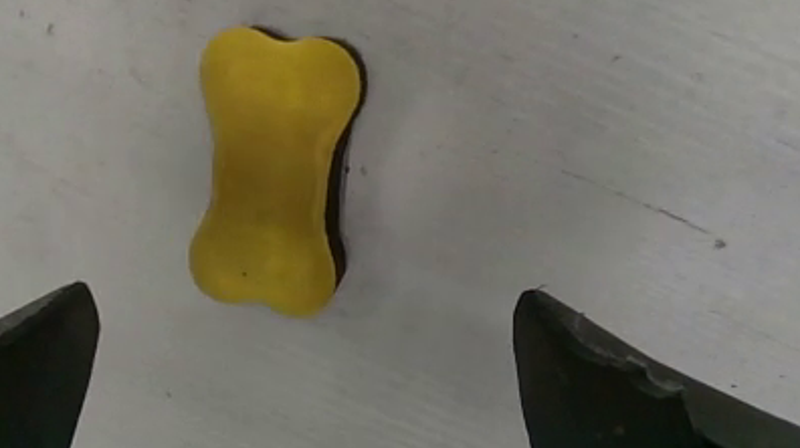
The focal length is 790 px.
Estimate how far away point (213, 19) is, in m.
0.208
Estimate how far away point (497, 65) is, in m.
0.194
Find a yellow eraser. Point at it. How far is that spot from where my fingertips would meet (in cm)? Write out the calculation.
Where the fingertips would meet: at (302, 310), depth: about 14.9 cm
Yellow eraser: at (283, 99), depth: about 18.9 cm
Ahead = object depth - fingertip depth = 18.9 - 14.9 = 4.0 cm
Right of the fingertips: about -0.6 cm
Down from the fingertips: about -4.6 cm
Distance = sqrt(ahead^2 + right^2 + down^2) = sqrt(4.0^2 + (-0.6)^2 + (-4.6)^2) = 6.1 cm
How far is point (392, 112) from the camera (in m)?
0.204
